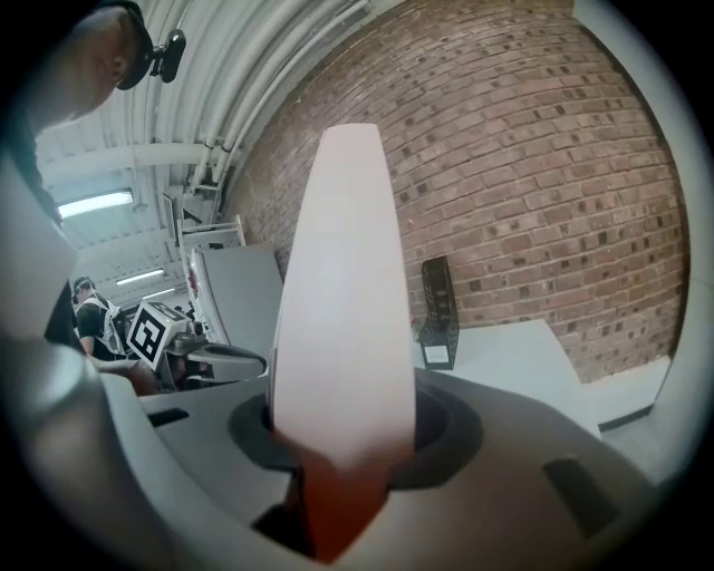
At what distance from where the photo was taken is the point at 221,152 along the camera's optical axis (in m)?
1.030

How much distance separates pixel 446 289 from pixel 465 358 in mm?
245

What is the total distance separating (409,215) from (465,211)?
8.42 inches

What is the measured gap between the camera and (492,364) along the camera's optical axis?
37.3 centimetres

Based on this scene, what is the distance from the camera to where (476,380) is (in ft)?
1.142

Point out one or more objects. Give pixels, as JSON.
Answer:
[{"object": "pink folder", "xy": [340, 279]}]

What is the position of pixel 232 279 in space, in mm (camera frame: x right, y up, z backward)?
(-781, 29, -925)

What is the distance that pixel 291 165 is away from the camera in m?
0.945

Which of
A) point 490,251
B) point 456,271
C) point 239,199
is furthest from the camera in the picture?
point 239,199

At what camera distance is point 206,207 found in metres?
1.666

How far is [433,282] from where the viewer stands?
61.9 cm

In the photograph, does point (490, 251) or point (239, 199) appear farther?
point (239, 199)

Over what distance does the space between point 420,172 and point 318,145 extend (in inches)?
24.55

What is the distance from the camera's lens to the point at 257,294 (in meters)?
1.039

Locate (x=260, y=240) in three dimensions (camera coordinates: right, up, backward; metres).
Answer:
(-0.881, 0.400, -1.401)

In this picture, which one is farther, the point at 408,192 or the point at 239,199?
the point at 239,199

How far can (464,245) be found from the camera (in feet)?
1.799

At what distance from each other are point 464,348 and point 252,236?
1.851m
